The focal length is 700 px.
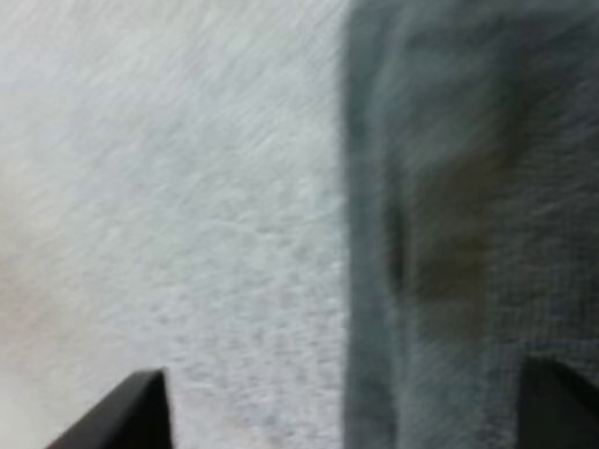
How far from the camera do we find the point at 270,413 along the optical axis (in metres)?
0.232

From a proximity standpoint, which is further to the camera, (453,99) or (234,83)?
(234,83)

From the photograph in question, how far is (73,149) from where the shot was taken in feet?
0.888

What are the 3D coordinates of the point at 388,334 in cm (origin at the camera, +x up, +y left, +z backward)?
(-3.0, -2.4, -18.9)

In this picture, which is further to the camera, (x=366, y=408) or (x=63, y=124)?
(x=63, y=124)

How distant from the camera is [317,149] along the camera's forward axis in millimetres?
191

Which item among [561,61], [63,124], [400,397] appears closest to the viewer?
[561,61]

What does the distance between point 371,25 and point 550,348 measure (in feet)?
0.284

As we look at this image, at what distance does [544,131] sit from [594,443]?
7.8cm

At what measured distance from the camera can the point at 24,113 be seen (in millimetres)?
288

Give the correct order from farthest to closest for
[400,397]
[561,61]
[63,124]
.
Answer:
[63,124], [400,397], [561,61]

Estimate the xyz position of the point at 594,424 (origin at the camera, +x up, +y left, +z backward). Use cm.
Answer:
(-2.5, -3.8, -8.9)

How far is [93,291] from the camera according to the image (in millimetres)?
288

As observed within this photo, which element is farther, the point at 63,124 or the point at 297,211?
the point at 63,124

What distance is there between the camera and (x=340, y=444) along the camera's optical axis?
0.700 feet

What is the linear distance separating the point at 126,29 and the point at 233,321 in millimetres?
102

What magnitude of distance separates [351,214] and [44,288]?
18.3 cm

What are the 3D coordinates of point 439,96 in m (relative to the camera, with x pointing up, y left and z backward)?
(0.029, -0.032, -0.162)

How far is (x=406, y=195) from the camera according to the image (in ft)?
0.568

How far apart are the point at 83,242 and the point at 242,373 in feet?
0.305

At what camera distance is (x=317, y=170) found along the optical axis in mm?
193

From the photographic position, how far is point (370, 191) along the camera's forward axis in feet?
0.597
